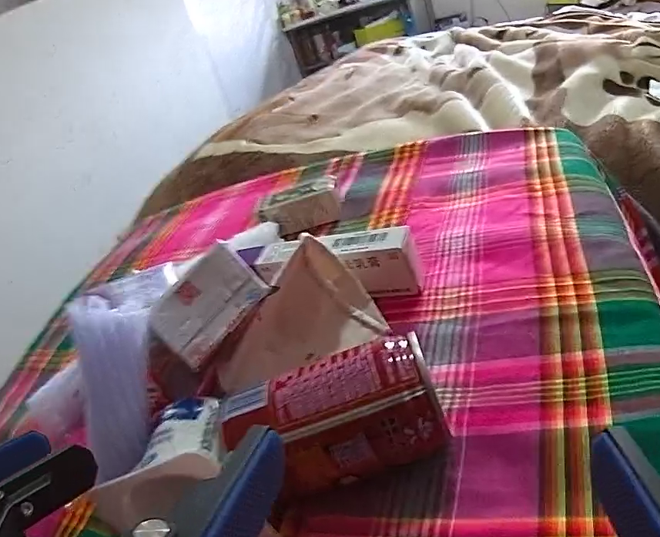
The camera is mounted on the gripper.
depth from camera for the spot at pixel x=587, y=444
153 millimetres

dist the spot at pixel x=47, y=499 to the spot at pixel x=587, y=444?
203 millimetres

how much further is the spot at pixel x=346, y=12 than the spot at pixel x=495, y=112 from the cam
1568 millimetres

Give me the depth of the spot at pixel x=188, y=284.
211 millimetres

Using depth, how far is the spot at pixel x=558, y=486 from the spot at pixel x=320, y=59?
2575 millimetres

